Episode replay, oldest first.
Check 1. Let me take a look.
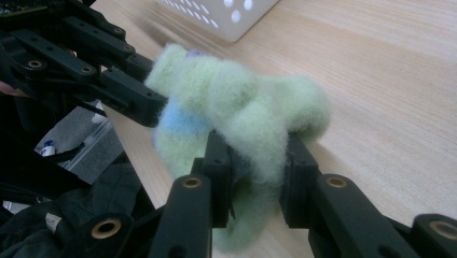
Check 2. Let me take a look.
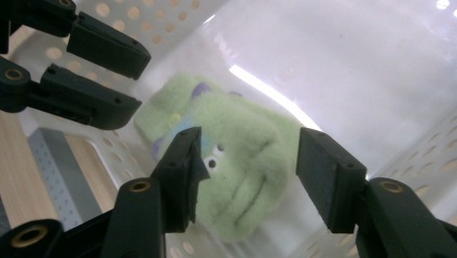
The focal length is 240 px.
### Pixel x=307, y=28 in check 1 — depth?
Pixel x=307, y=28 in check 1 sits about 186 mm away.

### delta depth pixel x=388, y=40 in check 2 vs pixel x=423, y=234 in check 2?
120 mm more distance.

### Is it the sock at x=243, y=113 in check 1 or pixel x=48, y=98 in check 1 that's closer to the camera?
The sock at x=243, y=113 in check 1, by the look of it.

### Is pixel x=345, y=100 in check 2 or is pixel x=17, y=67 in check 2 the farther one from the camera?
Pixel x=345, y=100 in check 2 is deeper.

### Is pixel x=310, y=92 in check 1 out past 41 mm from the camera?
yes

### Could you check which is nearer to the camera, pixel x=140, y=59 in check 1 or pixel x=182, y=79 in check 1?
The closer one is pixel x=182, y=79 in check 1.

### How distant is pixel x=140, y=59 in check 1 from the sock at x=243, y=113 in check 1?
About 109 mm, straight-line.

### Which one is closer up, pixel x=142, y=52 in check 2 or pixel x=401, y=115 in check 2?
Pixel x=142, y=52 in check 2 is closer to the camera.

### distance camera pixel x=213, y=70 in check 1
I'd say 91 mm.

